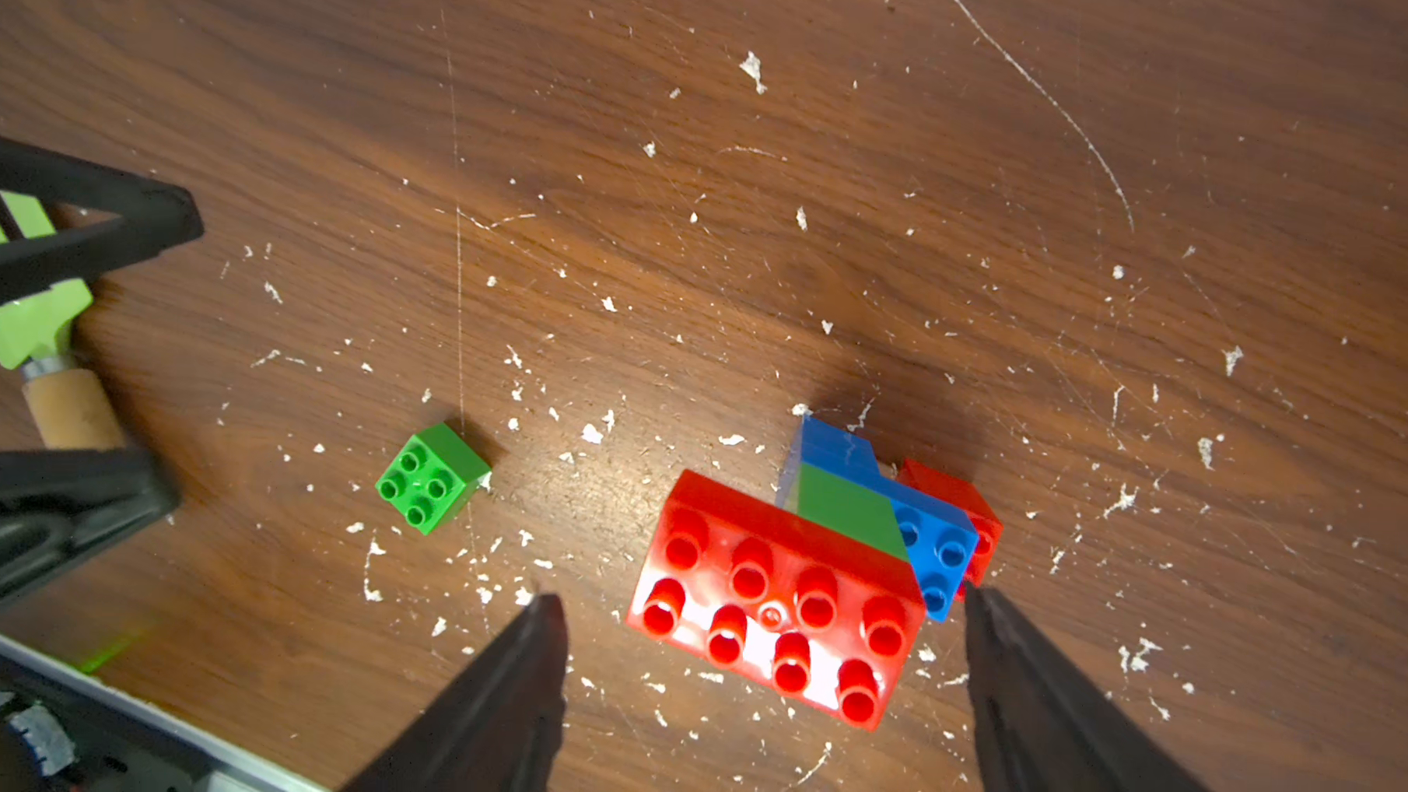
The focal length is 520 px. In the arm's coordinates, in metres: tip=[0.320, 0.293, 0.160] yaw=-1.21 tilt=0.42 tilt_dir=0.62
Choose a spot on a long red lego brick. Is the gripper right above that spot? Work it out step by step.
Long red lego brick: at (762, 592)
Spot straight below the gripper: (762, 568)
Offset right in the image: about 0.000 m
Offset up in the image: about -0.004 m
Image right, in the arm's axes = (cos(yaw), sin(yaw)) = (cos(-1.21), sin(-1.21)) = (0.353, -0.936)
Image up, in the arm's axes = (-sin(yaw), cos(yaw)) = (0.936, 0.353)
Move = offset right * image right + offset up * image up = 0.000 * (0.353, -0.936) + (-0.004) * (0.936, 0.353) = (-0.004, -0.001) m
Goal = tip + move = (0.320, 0.293) + (-0.004, -0.001) = (0.316, 0.292) m
Length of the move = sqrt((-0.004)^2 + (-0.001)^2) = 0.004 m
Lined up (within 0.02 m)? 0.004 < 0.02, so yes
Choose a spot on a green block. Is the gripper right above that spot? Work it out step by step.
Green block: at (436, 472)
Spot straight below the gripper: (762, 568)
Offset right in the image: about -0.152 m
Offset up in the image: about -0.017 m (as if seen from straight overhead; perspective puts the point's pixel above the landing spot)
Image right, in the arm's axes = (cos(yaw), sin(yaw)) = (cos(-1.21), sin(-1.21)) = (0.353, -0.936)
Image up, in the arm's axes = (-sin(yaw), cos(yaw)) = (0.936, 0.353)
Move = offset right * image right + offset up * image up = -0.152 * (0.353, -0.936) + (-0.017) * (0.936, 0.353) = (-0.070, 0.136) m
Goal = tip + move = (0.320, 0.293) + (-0.070, 0.136) = (0.250, 0.429) m
Length of the move = sqrt((-0.070)^2 + 0.136^2) = 0.153 m
Lined up (within 0.02 m)? 0.153 >= 0.02, so no
